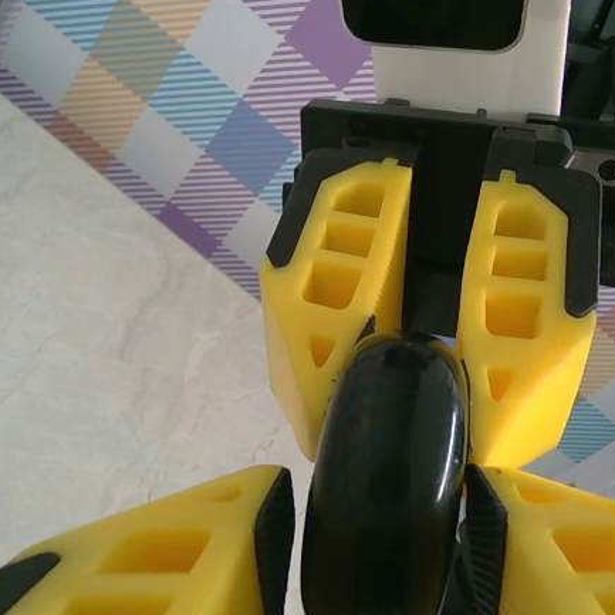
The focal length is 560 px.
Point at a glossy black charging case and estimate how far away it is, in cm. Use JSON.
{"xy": [385, 467], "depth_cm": 7.4}
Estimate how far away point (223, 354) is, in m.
0.600
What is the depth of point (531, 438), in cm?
10.2
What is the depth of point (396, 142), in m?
0.137
